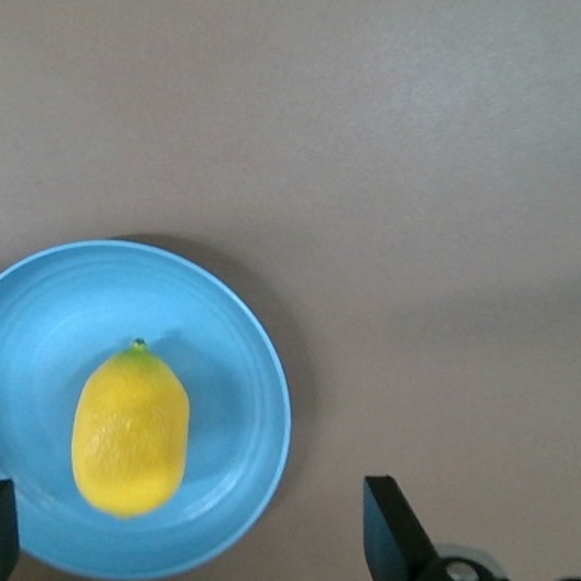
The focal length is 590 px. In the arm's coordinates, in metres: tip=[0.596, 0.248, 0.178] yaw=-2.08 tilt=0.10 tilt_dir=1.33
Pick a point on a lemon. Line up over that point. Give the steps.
Lemon: pixel (131, 429)
Going straight down, the gripper lands at: (237, 338)
Offset right in the image ≈ -0.048 m
Offset up in the image ≈ -0.034 m
Image right, in the arm's axes = (cos(yaw), sin(yaw)) = (cos(-2.08), sin(-2.08)) = (-0.487, -0.873)
Image up, in the arm's axes = (-sin(yaw), cos(yaw)) = (0.873, -0.487)
Move = offset right × image right + offset up × image up = -0.048 × (-0.487, -0.873) + (-0.034) × (0.873, -0.487) = (-0.006, 0.058) m
Target = tip + move = (0.596, 0.248) + (-0.006, 0.058) = (0.590, 0.306) m
Length of the move = √((-0.006)² + 0.058²) = 0.058 m
Lined up before the move (within 0.02 m)? 0.058 ≥ 0.02, so no
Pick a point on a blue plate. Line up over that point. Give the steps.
Blue plate: pixel (14, 390)
Going straight down, the gripper lands at: (237, 338)
Offset right in the image ≈ -0.130 m
Offset up in the image ≈ -0.032 m
Image right, in the arm's axes = (cos(yaw), sin(yaw)) = (cos(-2.08), sin(-2.08)) = (-0.487, -0.873)
Image up, in the arm's axes = (-sin(yaw), cos(yaw)) = (0.873, -0.487)
Move = offset right × image right + offset up × image up = -0.130 × (-0.487, -0.873) + (-0.032) × (0.873, -0.487) = (0.035, 0.129) m
Target = tip + move = (0.596, 0.248) + (0.035, 0.129) = (0.631, 0.377) m
Length of the move = √(0.035² + 0.129²) = 0.134 m
Lined up before the move (within 0.02 m)? 0.134 ≥ 0.02, so no
